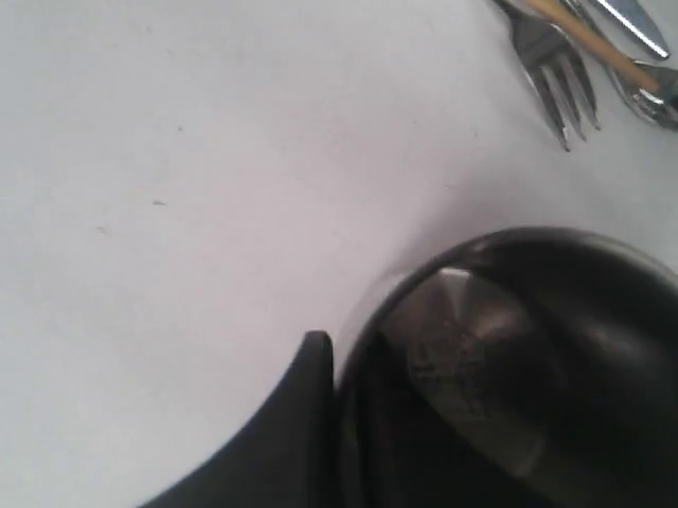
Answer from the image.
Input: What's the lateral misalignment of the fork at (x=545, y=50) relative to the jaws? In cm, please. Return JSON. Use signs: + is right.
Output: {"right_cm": 7.8}
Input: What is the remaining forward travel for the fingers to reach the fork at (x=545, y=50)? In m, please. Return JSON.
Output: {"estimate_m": 0.111}
